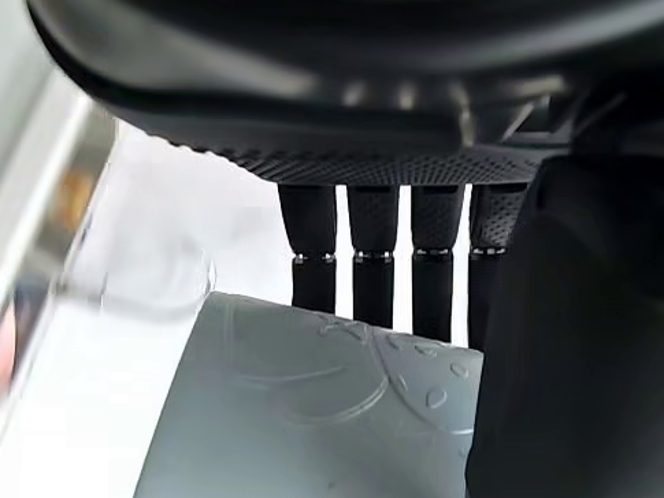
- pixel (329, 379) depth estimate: 80 mm
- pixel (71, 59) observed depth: 59 mm
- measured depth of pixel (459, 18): 44 mm
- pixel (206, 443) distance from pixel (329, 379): 25 mm
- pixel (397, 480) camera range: 67 mm
